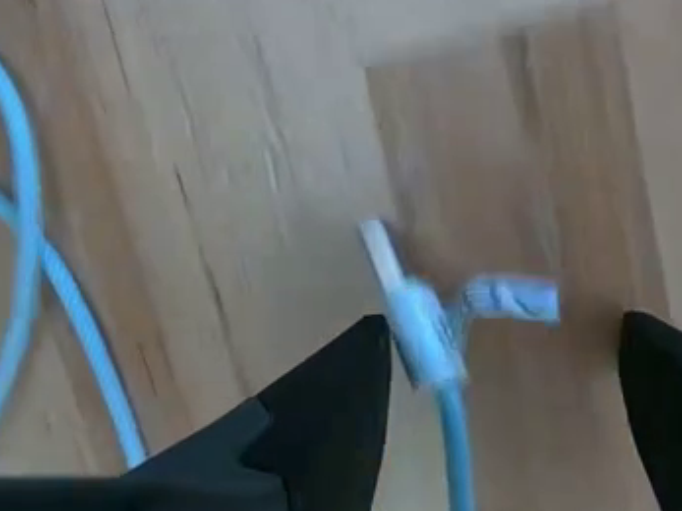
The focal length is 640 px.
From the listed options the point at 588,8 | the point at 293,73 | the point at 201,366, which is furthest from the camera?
the point at 201,366

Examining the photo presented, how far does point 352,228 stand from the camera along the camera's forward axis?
12.4 cm

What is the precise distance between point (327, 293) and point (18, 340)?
0.076 metres

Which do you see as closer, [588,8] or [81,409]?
[588,8]

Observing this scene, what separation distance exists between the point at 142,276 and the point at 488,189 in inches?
3.05

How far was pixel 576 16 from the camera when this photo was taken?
3.90 inches

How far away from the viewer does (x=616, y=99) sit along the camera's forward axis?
0.099m

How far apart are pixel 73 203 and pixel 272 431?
0.100 m

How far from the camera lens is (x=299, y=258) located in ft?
0.425

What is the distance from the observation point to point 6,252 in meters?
0.159

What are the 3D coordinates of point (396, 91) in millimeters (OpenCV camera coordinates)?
(10, -30, 114)

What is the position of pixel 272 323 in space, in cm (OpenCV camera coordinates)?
(-1.3, 1.4, 13.5)

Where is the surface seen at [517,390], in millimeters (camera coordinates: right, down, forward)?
(33, 25, 118)

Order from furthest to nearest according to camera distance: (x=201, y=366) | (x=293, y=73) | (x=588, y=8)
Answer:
1. (x=201, y=366)
2. (x=293, y=73)
3. (x=588, y=8)

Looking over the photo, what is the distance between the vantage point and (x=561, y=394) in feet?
0.375

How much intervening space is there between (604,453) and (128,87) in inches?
4.62

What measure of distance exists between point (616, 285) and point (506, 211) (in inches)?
0.92

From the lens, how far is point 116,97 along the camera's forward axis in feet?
0.452

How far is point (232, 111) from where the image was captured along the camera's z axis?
0.128m

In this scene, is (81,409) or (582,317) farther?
(81,409)

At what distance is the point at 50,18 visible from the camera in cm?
14.0

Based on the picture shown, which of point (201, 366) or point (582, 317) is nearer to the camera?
point (582, 317)

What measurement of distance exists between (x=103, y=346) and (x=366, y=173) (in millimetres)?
74
